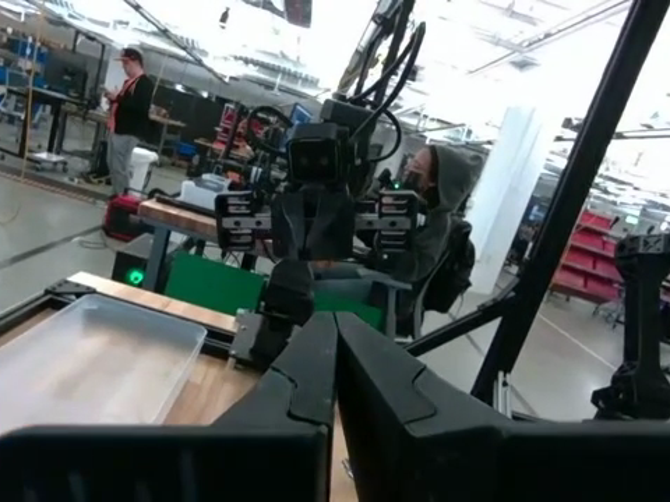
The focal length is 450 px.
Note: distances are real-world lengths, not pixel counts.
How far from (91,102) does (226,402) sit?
206.31 inches

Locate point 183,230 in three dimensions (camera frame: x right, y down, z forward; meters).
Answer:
(-0.581, -0.077, 1.684)

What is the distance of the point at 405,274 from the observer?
70.89 inches

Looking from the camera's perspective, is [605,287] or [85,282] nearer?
[85,282]

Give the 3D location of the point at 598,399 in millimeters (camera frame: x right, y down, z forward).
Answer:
(458, 261, 827)

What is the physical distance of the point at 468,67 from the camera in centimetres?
492.0

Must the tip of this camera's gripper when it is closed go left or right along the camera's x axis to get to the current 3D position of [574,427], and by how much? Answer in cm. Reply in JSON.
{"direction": "right", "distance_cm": 1.9}

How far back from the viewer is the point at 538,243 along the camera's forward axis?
0.71m

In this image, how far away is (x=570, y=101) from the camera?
15.155 feet

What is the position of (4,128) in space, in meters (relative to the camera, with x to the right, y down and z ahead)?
(-3.962, -1.470, 5.056)

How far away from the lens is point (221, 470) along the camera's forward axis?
0.04 meters

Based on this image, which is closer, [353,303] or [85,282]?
[85,282]

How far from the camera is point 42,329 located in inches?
20.92

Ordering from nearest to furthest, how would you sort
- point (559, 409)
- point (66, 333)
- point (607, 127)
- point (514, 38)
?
point (66, 333) < point (607, 127) < point (559, 409) < point (514, 38)

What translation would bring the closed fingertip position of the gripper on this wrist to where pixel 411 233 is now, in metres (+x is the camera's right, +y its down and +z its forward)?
(0.070, -0.036, 0.320)

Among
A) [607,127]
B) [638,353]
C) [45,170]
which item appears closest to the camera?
[607,127]

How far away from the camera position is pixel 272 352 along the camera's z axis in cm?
71.6

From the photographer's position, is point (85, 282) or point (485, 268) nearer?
point (85, 282)

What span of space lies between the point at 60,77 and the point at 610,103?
5.51m

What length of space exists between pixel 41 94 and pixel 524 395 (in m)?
5.43

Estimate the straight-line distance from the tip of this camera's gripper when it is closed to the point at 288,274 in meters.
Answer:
0.60

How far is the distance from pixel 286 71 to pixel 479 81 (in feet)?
6.79

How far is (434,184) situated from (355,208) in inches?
51.08

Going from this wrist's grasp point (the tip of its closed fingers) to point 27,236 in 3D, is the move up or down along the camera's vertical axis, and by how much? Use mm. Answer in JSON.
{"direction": "up", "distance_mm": 130}

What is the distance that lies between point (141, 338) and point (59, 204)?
4.25m

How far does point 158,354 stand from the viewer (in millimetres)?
663

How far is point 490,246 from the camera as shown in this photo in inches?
196.21
